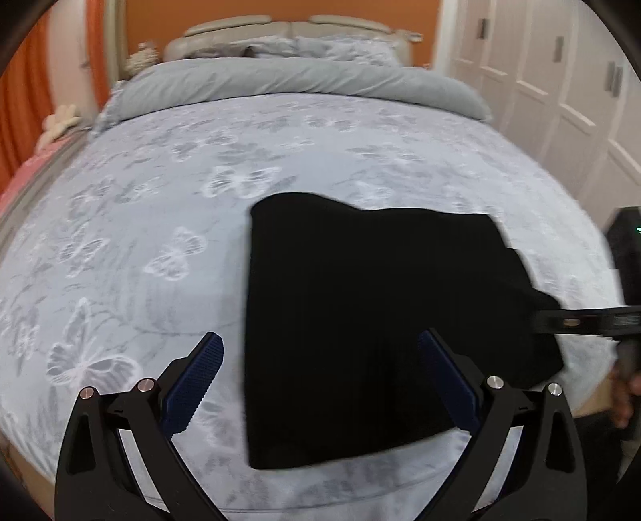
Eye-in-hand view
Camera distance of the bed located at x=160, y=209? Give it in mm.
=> 292 mm.
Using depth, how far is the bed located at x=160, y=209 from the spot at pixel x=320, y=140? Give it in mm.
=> 318 mm.
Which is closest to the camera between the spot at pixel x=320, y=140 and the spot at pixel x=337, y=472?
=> The spot at pixel x=337, y=472.
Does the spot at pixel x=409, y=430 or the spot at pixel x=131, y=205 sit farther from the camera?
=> The spot at pixel x=131, y=205.
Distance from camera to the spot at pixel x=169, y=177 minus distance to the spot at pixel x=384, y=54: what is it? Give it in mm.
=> -734 mm.
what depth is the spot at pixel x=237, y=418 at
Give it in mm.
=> 146 mm.
